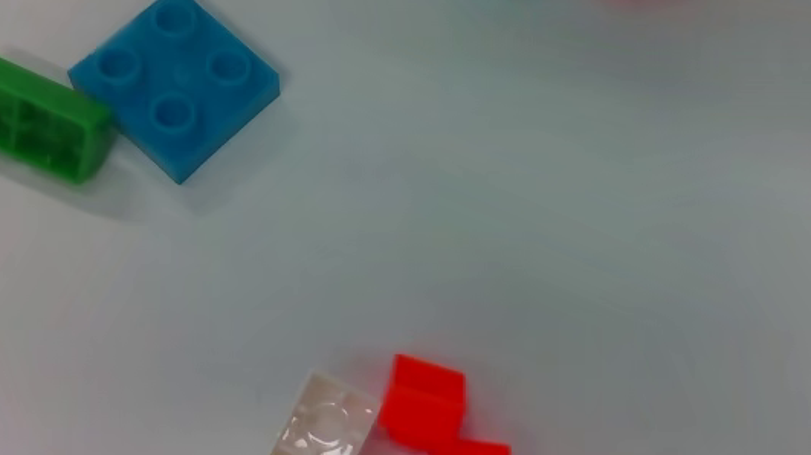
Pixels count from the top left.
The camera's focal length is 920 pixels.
- Going straight to the blue block near column 182, row 84 from the green block near column 5, row 107, does the wrist move toward the image's left or right side?
- right
- If x-coordinates increased from the right edge toward the left edge, would the green block near column 5, row 107 have a higher x-coordinate than the blue block near column 182, row 84?
- yes
